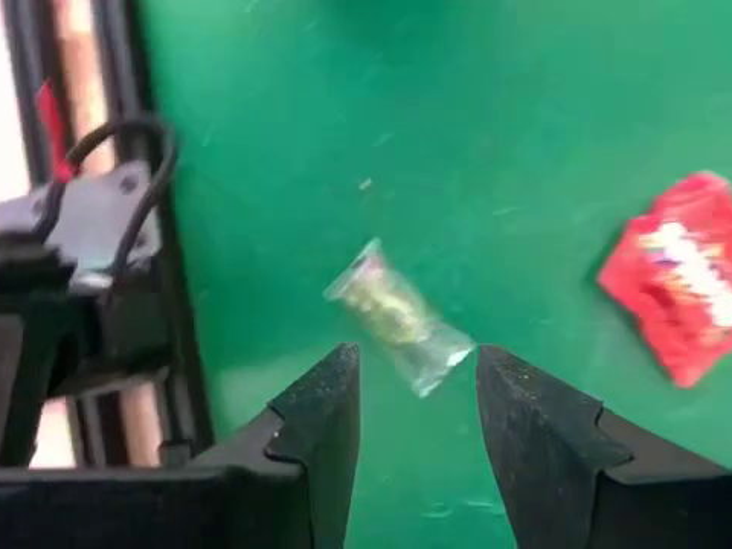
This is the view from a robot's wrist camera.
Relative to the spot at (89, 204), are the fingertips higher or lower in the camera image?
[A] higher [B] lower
B
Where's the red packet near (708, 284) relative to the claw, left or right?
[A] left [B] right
B
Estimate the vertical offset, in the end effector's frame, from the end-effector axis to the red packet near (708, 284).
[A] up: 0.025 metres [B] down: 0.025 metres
B
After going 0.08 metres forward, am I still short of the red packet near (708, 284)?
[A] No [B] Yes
B
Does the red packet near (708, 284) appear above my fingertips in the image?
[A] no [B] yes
B
